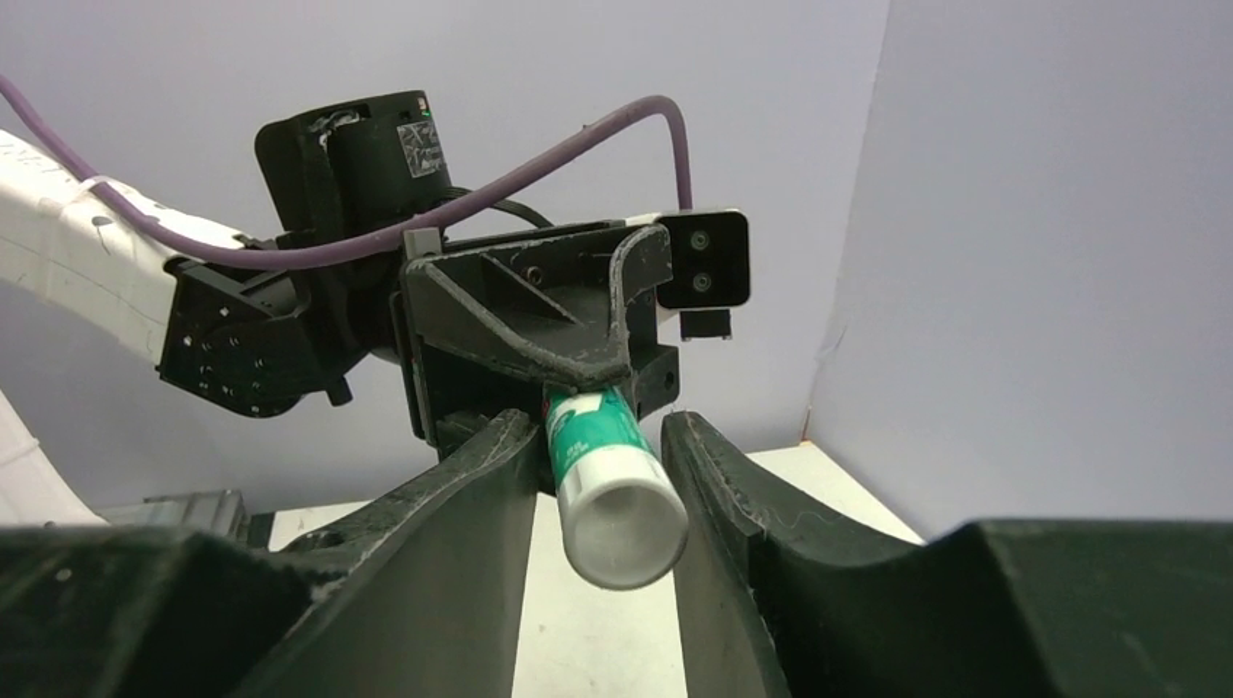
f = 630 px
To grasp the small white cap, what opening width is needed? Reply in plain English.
To grasp the small white cap, the gripper must open about 0.7in.

